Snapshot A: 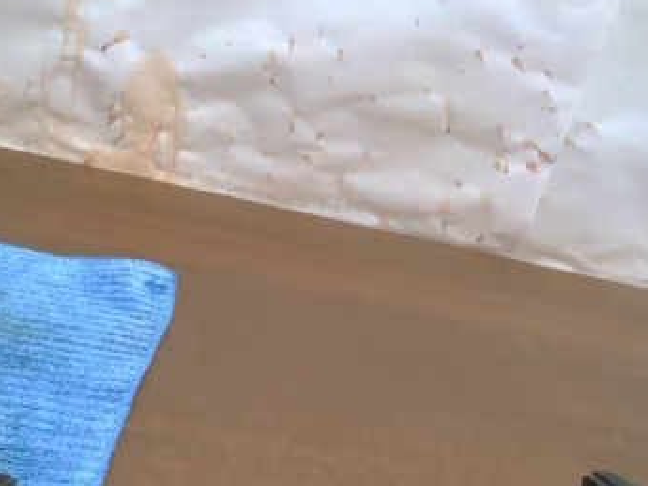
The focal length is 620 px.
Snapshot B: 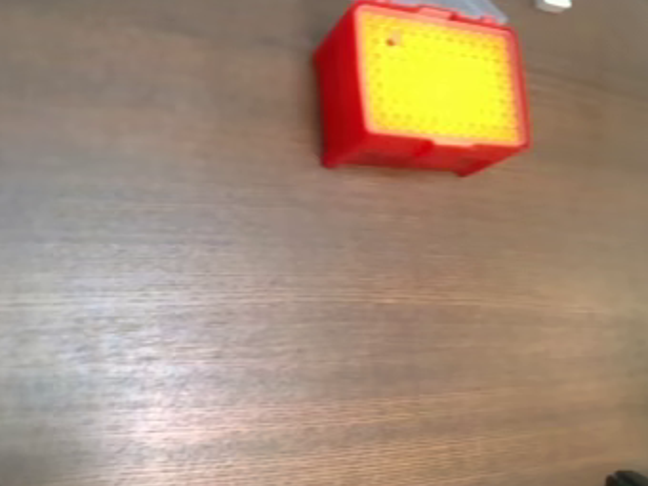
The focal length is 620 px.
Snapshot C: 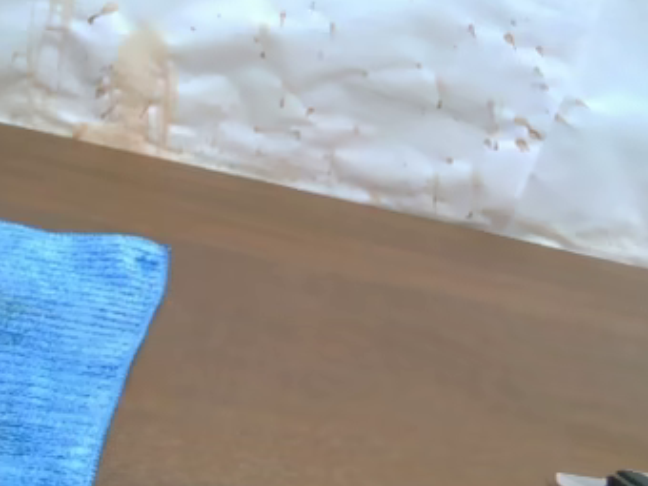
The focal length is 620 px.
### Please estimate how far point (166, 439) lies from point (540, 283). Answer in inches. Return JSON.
{"value_in": 15.5}

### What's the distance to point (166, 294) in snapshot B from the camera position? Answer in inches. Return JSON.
{"value_in": 13.5}

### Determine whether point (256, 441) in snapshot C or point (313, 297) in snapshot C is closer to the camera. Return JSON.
{"value": "point (256, 441) in snapshot C"}

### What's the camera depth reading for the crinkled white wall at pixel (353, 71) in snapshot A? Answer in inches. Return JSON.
{"value_in": 22.3}

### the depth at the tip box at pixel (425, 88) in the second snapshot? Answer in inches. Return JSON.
{"value_in": 15.0}

